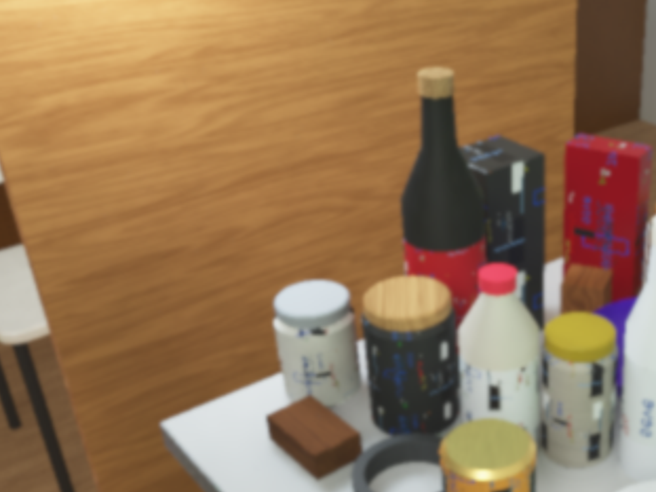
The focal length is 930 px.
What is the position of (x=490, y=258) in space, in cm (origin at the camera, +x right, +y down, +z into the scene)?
(15.7, 1.1, 89.9)

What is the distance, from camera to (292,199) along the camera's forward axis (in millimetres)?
1251

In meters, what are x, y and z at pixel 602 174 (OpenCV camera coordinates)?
(0.286, -0.078, 0.953)

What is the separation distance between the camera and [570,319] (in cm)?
75.4

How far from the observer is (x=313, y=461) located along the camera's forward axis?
796mm

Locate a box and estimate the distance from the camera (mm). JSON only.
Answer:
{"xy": [608, 210], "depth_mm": 964}

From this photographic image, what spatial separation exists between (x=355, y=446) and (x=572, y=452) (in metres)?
0.188

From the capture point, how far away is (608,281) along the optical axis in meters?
0.971

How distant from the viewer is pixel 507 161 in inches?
34.61

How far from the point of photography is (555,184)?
4.887 feet

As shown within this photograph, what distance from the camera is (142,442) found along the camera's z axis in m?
1.261

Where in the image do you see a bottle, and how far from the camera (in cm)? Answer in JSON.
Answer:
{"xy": [500, 353], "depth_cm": 72.3}

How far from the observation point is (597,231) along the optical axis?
38.70 inches

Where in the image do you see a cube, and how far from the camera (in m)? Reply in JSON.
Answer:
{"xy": [585, 290], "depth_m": 0.959}
